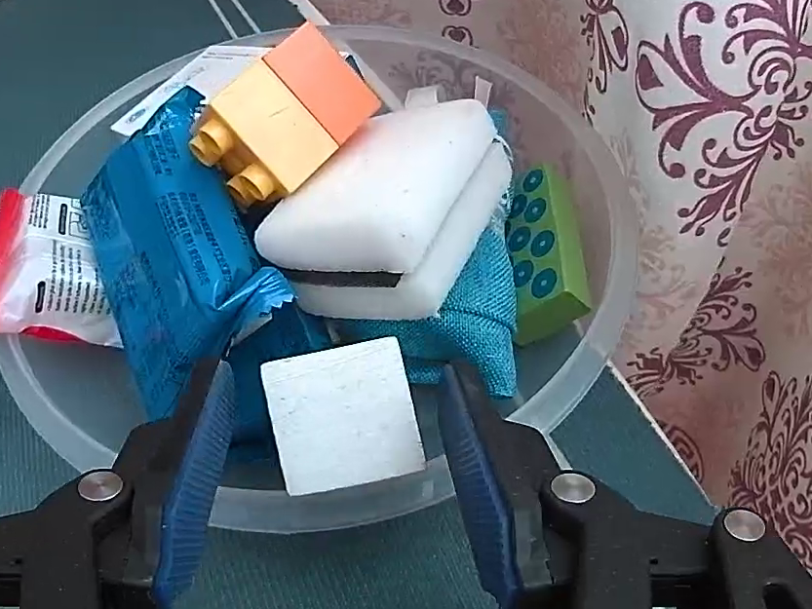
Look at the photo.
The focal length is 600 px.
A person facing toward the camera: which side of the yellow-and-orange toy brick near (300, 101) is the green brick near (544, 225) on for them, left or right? left
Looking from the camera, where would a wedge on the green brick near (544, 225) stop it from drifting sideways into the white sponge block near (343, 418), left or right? left
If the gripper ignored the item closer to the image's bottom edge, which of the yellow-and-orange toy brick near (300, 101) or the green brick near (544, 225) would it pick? the yellow-and-orange toy brick
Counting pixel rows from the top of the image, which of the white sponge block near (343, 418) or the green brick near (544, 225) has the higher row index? the white sponge block
